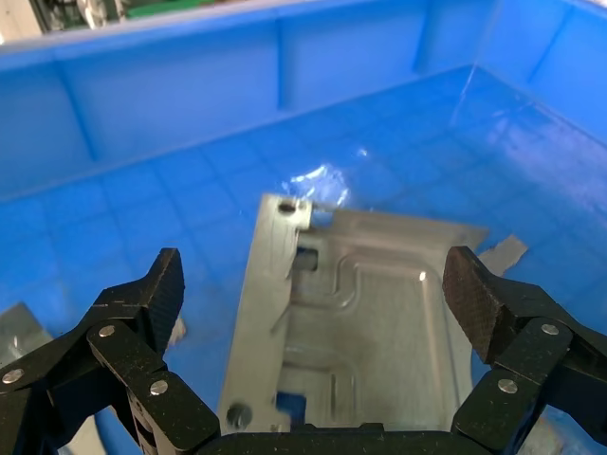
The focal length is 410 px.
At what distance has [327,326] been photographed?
0.201 metres

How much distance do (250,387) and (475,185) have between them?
0.213m

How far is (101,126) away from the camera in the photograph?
259mm

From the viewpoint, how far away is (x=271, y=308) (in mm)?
174

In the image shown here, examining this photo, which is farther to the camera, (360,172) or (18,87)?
(360,172)

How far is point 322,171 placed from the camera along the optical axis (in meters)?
0.292

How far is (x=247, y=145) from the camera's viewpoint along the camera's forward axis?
12.04 inches

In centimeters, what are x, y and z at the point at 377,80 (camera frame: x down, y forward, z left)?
(-12.4, 35.2, -6.2)

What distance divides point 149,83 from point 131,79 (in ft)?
0.037

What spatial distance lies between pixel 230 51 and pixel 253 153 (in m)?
0.070

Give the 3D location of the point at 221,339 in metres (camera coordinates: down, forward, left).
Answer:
(0.057, 0.207, 0.042)

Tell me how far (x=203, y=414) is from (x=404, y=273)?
0.538 feet

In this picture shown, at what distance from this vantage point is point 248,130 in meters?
0.317

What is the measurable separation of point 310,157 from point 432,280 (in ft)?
0.421

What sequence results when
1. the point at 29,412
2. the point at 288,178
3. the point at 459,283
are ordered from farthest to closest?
the point at 288,178 > the point at 459,283 > the point at 29,412

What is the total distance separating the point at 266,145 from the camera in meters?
0.307

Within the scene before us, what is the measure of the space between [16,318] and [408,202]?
0.229 meters

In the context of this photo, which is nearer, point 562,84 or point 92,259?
point 92,259

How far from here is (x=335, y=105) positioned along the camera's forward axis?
34.3 cm

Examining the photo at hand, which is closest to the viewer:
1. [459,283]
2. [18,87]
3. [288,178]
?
[459,283]

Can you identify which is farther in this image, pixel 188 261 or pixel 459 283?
pixel 188 261

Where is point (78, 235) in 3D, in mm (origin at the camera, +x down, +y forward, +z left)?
(5, 242, 136)

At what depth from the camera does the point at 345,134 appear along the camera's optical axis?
32.0 centimetres
